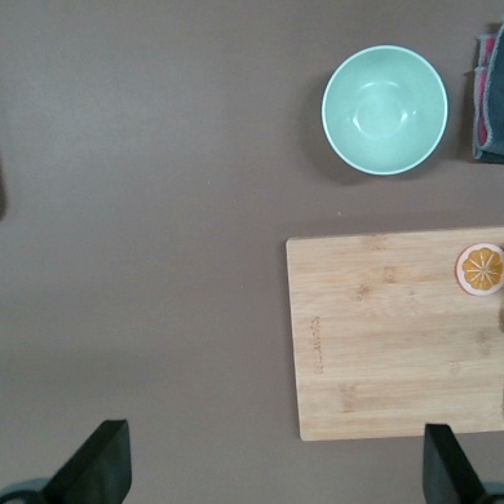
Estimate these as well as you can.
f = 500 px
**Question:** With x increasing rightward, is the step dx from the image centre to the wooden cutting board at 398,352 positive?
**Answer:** Yes.

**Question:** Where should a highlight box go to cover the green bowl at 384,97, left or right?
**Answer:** Right.

